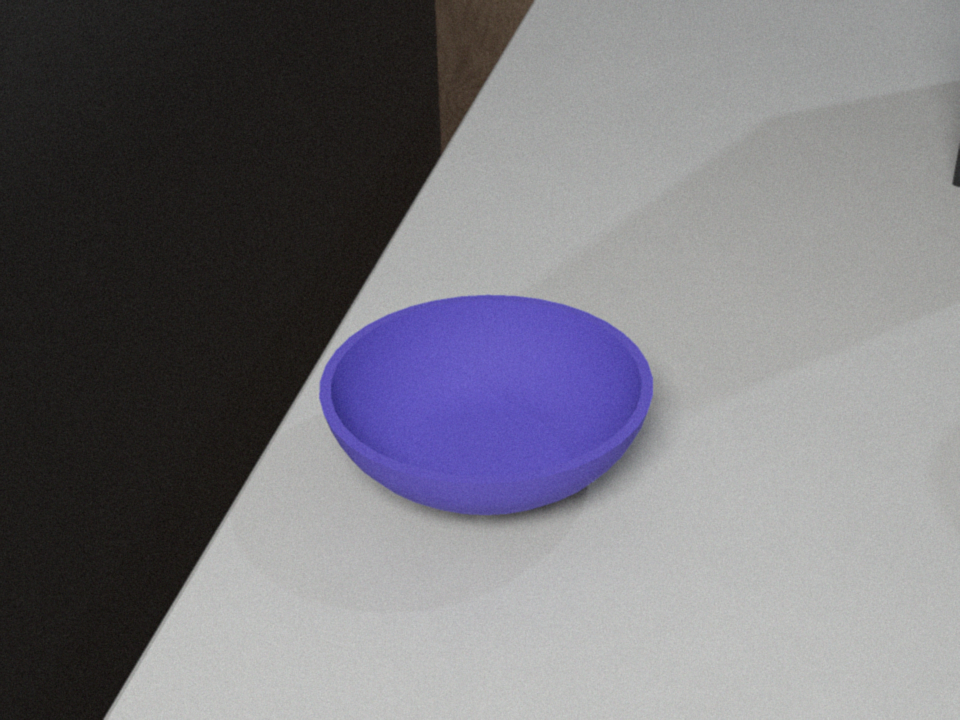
| 3D distance between point (0, 54) and the bowl near (486, 401) (centimeters) | 22 |
| depth diff point (419, 282) - point (560, 438) (centimeters) | 8 |
| depth of the bowl near (486, 401) (centimeters) | 39 |
| point (356, 418) camera depth (centimeters) | 37 |
| camera depth of point (434, 407) (centimeters) | 38 |
| Distance (point (560, 438), point (554, 355)) (centimeters) | 3 |
